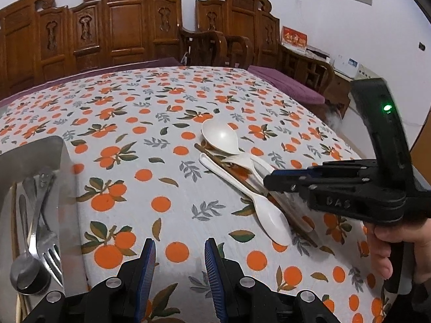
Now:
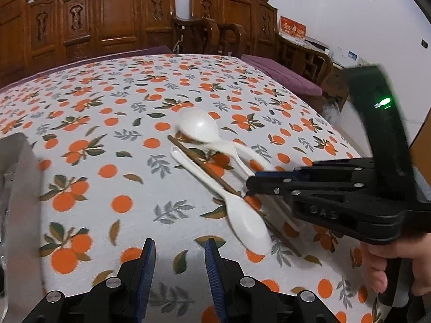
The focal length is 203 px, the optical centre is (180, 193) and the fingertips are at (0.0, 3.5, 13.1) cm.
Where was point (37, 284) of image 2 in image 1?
[81, 279]
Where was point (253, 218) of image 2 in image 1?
[277, 214]
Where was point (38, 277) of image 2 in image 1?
[82, 273]
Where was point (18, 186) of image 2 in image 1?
[62, 185]
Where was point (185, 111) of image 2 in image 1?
[206, 122]
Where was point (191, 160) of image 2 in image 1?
[218, 165]
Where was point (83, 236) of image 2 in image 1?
[126, 233]
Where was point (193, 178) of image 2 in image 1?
[222, 182]
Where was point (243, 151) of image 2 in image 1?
[260, 158]
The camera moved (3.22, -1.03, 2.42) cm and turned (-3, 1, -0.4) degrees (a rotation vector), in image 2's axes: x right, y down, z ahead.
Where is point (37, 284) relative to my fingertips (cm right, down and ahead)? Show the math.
Same point in image 1: (81, 279)
Lens distortion: too large to triangulate
Estimated depth ≈ 12.3 cm
Right of the camera ≈ -11.7 cm
Down from the camera ≈ 7.4 cm
From the fingertips = (right, down, depth) - fingertips = (-11.7, 7.4, 12.3) - (0.0, 3.5, 13.1) = (-11.7, 3.9, -0.8) cm
Between the fingers? no
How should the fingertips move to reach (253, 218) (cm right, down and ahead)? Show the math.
Same point in image 1: (277, 214)
Lens distortion: too large to triangulate
Estimated depth ≈ 17.6 cm
Right of the camera ≈ 6.7 cm
Down from the camera ≈ 2.3 cm
From the fingertips = (right, down, depth) - fingertips = (6.7, 2.3, 17.6) - (0.0, 3.5, 13.1) = (6.7, -1.2, 4.5) cm
Between the fingers? no
